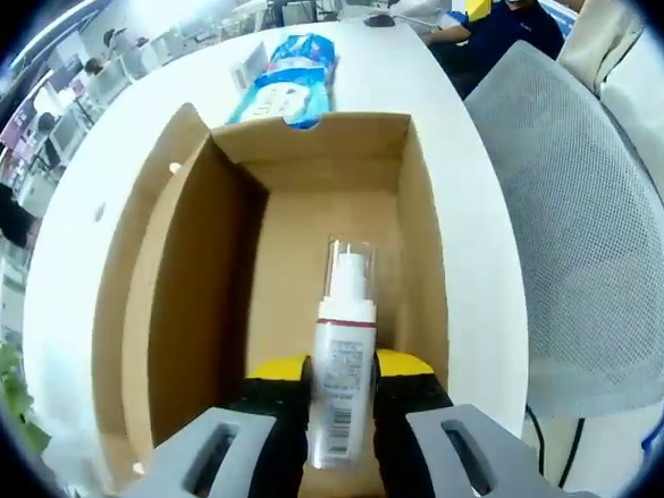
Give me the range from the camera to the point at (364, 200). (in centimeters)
22.1 centimeters

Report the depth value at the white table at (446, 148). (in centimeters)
24.5 centimeters

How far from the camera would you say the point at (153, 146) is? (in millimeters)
172 millimeters

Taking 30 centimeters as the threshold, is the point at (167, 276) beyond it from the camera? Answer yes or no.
no

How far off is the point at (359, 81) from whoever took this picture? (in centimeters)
31.2 centimeters

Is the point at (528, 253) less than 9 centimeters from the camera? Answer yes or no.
no

